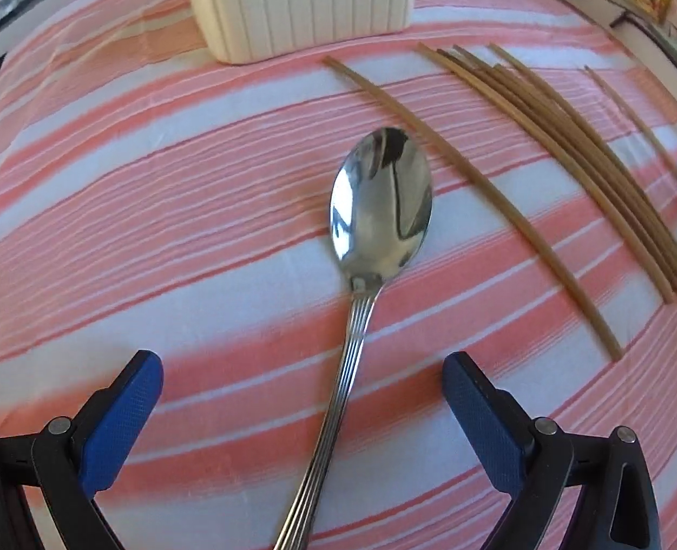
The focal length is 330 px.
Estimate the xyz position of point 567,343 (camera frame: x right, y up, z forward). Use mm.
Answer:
(100, -30, 118)

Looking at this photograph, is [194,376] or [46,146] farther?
[46,146]

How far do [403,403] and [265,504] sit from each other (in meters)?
0.060

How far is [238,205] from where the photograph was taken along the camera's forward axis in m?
0.139

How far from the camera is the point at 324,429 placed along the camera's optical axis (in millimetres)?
105

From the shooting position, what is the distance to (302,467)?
0.329 feet

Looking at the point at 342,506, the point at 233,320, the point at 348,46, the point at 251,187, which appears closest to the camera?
the point at 342,506

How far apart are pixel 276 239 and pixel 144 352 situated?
0.221 feet

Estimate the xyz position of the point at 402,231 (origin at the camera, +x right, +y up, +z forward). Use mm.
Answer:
(24, 16, 123)

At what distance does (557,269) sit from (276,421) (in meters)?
0.134

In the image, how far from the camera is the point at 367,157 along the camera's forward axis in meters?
0.127

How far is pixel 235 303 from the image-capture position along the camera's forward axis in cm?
12.2

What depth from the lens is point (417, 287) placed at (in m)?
0.127

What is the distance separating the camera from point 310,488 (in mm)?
97

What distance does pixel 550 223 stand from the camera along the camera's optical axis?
0.456 ft

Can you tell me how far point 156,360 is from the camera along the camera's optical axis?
0.100 m

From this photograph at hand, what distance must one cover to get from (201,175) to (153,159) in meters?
0.034

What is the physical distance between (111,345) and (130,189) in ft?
0.261

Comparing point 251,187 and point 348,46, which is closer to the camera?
point 251,187

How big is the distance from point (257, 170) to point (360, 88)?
8.1 cm

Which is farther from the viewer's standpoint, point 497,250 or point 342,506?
point 497,250

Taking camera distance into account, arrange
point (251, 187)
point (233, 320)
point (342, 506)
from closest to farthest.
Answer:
point (342, 506) < point (233, 320) < point (251, 187)

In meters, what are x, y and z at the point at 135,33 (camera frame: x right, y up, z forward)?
(-0.185, 0.228, 0.210)
